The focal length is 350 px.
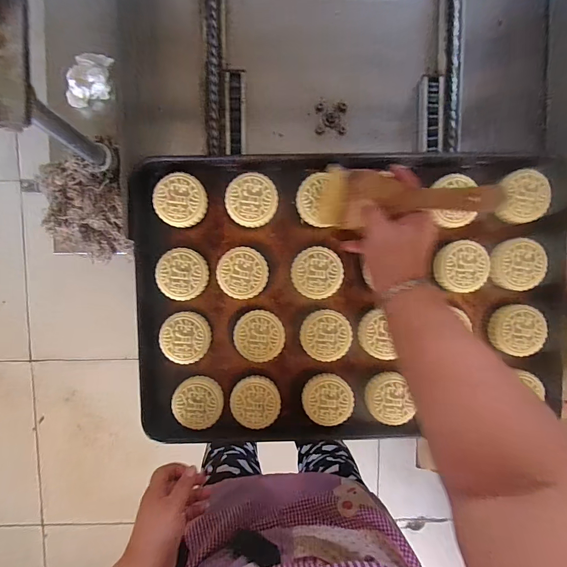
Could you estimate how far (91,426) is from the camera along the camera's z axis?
1196mm

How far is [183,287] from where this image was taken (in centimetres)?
48.6

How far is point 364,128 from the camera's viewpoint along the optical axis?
55.5cm

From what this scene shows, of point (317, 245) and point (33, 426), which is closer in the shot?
point (317, 245)

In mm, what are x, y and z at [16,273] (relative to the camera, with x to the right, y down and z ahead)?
(-893, -32, 1146)

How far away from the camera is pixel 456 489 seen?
1.004 feet

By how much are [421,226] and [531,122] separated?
32.7cm

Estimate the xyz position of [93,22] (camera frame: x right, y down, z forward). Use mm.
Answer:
(-321, -437, 597)

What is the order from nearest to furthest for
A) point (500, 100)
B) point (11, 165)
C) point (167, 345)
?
1. point (167, 345)
2. point (500, 100)
3. point (11, 165)

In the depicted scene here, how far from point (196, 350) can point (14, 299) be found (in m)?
1.033

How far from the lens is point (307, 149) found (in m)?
0.536

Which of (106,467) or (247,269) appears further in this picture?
(106,467)

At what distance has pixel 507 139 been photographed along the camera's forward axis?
54.8cm

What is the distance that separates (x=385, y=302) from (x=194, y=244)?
27.7 cm

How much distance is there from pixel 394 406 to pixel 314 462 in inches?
15.79

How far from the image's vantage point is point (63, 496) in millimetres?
1200

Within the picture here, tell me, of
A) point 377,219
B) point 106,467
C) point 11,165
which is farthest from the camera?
point 106,467

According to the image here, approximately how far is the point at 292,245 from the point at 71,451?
120.0 centimetres

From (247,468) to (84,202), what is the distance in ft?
2.004

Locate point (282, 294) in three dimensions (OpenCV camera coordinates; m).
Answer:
(-0.004, 0.018, 0.523)

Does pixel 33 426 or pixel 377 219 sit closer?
pixel 377 219

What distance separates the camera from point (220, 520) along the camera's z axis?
0.574 m

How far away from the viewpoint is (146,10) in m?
0.535
